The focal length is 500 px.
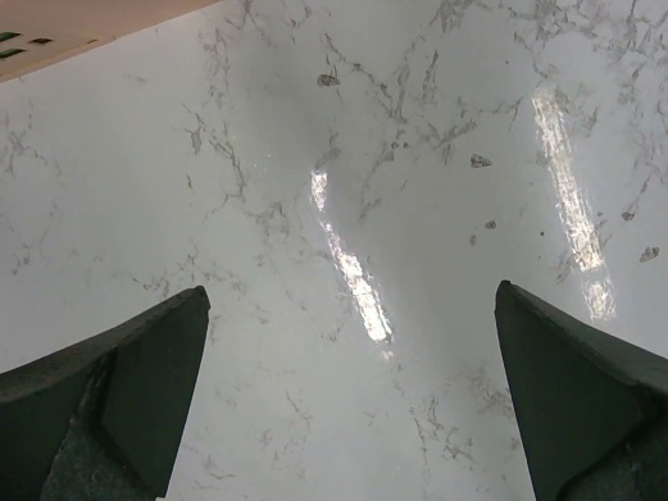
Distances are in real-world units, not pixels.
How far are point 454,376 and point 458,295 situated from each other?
0.049 meters

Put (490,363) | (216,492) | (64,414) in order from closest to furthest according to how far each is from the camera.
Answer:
(64,414) < (490,363) < (216,492)

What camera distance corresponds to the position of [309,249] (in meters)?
0.267

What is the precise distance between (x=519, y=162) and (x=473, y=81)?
0.046 metres

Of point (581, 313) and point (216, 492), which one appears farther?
point (216, 492)

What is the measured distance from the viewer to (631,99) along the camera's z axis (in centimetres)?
23.4

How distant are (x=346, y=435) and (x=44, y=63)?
255 mm

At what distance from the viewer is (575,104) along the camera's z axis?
9.33 inches

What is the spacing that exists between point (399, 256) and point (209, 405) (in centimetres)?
14.3

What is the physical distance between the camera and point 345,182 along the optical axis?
256 mm

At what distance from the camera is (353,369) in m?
0.287

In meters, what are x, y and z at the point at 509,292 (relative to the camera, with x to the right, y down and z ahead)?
(0.048, 0.012, 0.136)

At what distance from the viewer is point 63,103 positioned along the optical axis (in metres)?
0.253

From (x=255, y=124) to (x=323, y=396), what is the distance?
157mm

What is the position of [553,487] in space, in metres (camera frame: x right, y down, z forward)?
(0.047, 0.051, 0.107)

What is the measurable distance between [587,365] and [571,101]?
0.188m

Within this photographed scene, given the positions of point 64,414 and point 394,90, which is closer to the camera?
point 64,414

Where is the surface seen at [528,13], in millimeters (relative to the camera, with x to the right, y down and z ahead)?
(91, -111, 227)

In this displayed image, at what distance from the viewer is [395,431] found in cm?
29.7

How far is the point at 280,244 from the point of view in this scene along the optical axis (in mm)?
268

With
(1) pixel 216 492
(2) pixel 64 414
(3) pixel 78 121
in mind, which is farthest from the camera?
(1) pixel 216 492

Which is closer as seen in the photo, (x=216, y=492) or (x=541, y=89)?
(x=541, y=89)

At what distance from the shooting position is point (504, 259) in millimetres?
262
